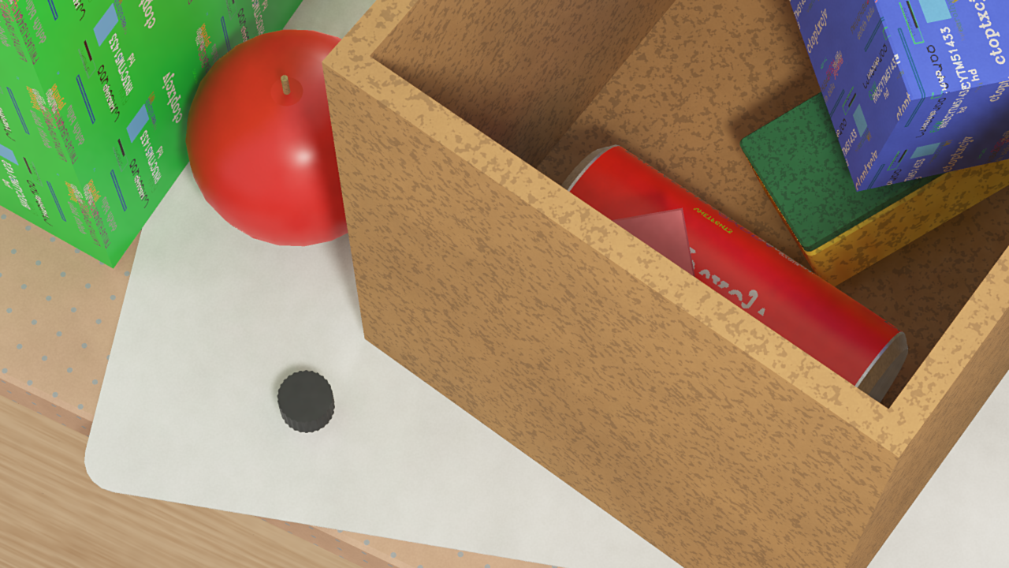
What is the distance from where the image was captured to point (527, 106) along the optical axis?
85.1 centimetres

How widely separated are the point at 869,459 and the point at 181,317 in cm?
32.8

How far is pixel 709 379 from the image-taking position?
26.89 inches

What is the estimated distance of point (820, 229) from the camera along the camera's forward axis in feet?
2.779

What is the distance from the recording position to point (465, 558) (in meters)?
0.853

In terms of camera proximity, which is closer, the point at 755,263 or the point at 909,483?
the point at 909,483

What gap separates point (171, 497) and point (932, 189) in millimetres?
298

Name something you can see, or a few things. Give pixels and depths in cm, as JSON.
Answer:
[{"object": "cap", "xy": [306, 401], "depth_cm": 86.4}]

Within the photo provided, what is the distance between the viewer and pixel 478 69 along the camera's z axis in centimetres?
77.6

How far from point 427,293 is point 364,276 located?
1.54 inches

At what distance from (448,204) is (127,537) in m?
1.187

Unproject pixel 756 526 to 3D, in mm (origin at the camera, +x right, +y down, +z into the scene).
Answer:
(81, 78, 761)

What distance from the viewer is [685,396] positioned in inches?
27.84

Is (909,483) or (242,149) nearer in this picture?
(909,483)

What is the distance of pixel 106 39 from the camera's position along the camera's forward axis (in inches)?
30.95

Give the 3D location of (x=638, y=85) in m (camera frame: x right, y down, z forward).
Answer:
(0.052, -0.078, 0.924)

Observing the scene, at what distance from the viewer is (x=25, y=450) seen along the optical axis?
6.132ft
